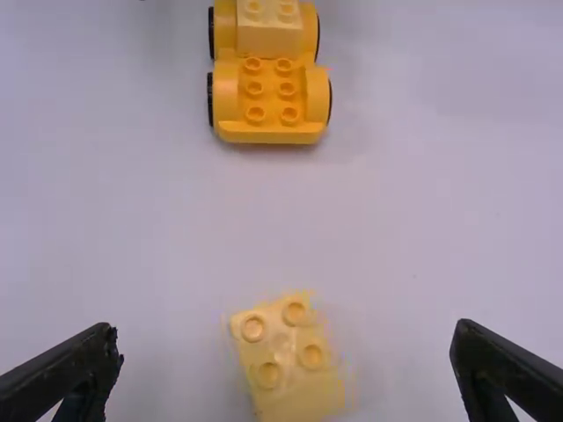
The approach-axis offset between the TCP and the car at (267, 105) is 10.4 cm.
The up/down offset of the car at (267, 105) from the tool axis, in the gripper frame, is 4.7 cm up.
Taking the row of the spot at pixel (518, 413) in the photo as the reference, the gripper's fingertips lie above it.
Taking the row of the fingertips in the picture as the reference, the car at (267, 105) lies above it.
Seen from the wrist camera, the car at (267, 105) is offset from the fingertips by 0.8 cm to the left.
